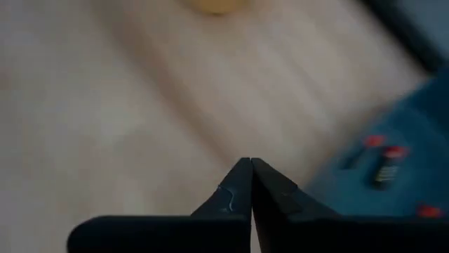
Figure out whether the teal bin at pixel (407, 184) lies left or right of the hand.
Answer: Right.
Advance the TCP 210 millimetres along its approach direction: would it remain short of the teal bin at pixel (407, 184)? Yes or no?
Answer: No.
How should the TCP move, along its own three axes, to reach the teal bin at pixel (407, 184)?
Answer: 178 millimetres right / 82 millimetres down / 104 millimetres forward.
